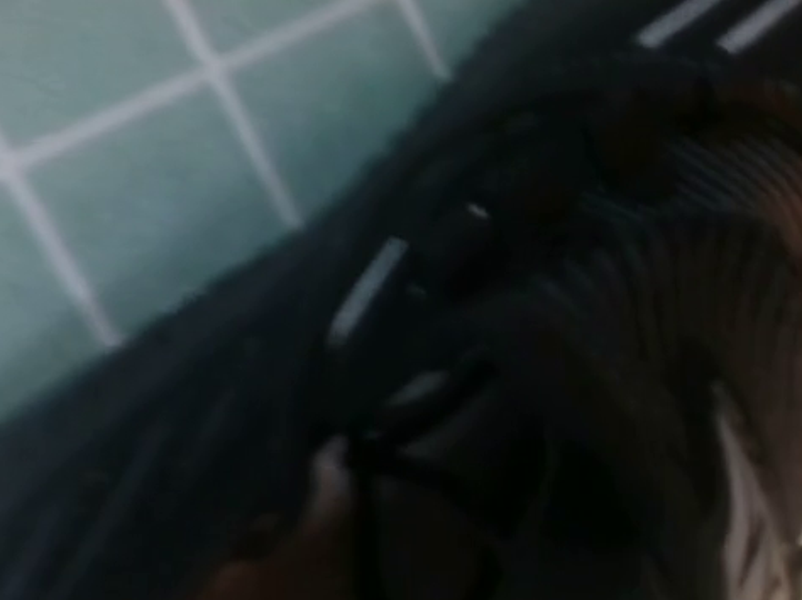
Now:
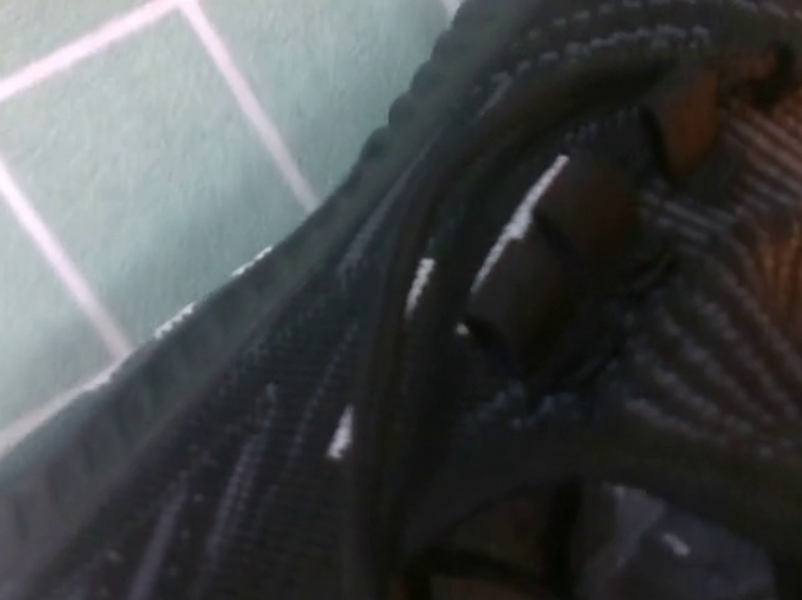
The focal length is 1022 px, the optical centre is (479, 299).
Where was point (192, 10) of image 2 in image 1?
[220, 84]
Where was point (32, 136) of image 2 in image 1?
[72, 185]
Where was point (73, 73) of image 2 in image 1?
[111, 132]
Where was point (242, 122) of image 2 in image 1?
[257, 181]
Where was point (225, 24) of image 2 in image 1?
[247, 95]
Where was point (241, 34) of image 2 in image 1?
[260, 104]
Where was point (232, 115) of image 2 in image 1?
[248, 174]
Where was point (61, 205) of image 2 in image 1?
[93, 247]
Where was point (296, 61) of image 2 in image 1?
[307, 130]
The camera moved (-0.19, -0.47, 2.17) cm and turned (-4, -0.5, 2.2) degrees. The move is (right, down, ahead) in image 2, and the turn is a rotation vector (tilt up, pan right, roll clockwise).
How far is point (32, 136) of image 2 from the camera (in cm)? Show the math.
Match in image 1: (72, 185)
Lens distortion: small
Corrected for the turn = (72, 185) rotated by (4, 0.5, -2.2) degrees = (73, 128)
Shift in x = 73 − 32 = 41 px
Pixels from centre = 73 − 479 = -406 px
Depth = (focal length × move right − pixels from centre × move ahead) / shift = (1022 × (-0.19) − (-406) × 2.17) / 41 = (-194.18 − (-881.02)) / 41 = 686.84 / 41 = 16.8 cm
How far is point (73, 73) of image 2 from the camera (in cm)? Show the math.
Match in image 1: (111, 132)
Lens distortion: small
Corrected for the turn = (111, 132) rotated by (4, 0.5, -2.2) degrees = (109, 73)
Shift in x = 109 − 73 = 36 px
Pixels from centre = 109 − 479 = -370 px
Depth = (focal length × move right − pixels from centre × move ahead) / shift = (1022 × (-0.19) − (-370) × 2.17) / 36 = (-194.18 − (-802.9)) / 36 = 608.72 / 36 = 16.9 cm
